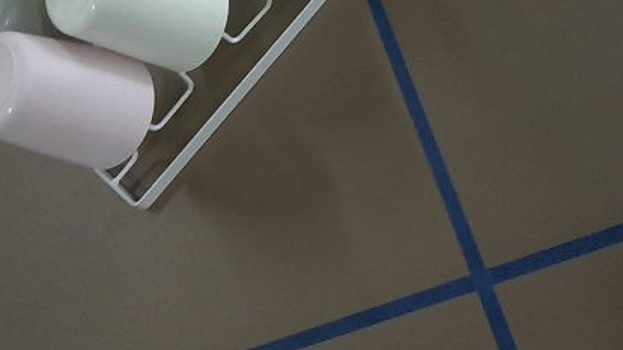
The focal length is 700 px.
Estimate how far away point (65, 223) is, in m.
0.505
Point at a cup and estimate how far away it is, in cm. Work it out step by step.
Pixel: (65, 99)
Endpoints: (40, 152), (73, 42)
Apparent size = sqrt((73 - 40)^2 + (152 - 42)^2) = 115 px
True size: about 6.4 cm
Depth = focal length * true size / apparent size = 700 * 6.4 / 115 = 39.0 cm
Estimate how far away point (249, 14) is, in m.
0.519
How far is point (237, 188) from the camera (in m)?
0.478
